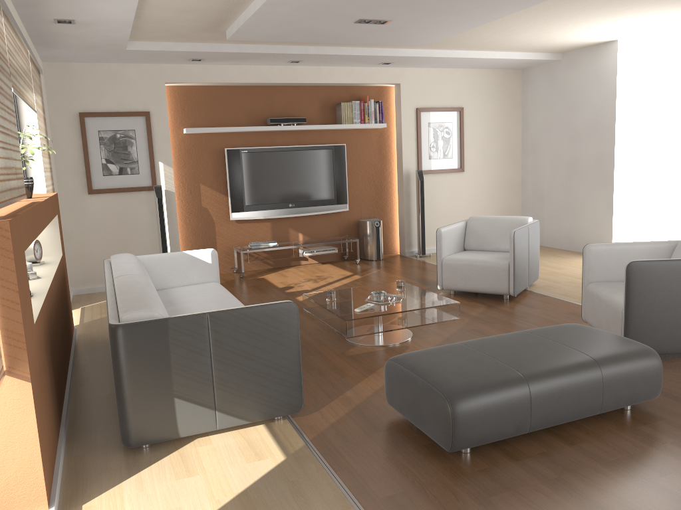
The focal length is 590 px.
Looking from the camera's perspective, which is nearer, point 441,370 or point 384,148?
point 441,370

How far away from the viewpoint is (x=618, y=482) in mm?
2421

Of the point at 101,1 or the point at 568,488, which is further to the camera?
the point at 101,1

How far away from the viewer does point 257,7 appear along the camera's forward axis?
4450 millimetres

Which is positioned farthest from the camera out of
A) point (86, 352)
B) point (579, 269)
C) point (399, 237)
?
point (399, 237)

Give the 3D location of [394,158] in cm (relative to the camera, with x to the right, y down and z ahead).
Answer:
(75, -134, 815)

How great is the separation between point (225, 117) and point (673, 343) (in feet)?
17.8

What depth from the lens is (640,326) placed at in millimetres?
3696

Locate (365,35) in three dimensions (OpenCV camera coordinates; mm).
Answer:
(237, -2088, 5603)

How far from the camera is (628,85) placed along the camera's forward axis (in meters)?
7.04

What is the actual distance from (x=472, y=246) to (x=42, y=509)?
467 centimetres

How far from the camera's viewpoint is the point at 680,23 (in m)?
6.14

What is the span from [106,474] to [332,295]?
2.18m

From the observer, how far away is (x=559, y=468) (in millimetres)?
2548

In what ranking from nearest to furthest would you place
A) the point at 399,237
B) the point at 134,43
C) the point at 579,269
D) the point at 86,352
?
the point at 86,352, the point at 134,43, the point at 579,269, the point at 399,237

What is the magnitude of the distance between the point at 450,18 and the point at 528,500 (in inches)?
160

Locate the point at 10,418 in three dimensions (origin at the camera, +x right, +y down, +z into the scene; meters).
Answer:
(-1.24, 0.61, 2.21)

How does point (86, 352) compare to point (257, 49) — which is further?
point (257, 49)

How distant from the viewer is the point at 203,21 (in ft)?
16.7

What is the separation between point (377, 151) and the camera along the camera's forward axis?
8.04 m

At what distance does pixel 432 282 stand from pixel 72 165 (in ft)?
13.5

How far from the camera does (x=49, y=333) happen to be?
9.97 ft

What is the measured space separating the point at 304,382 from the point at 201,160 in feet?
14.0
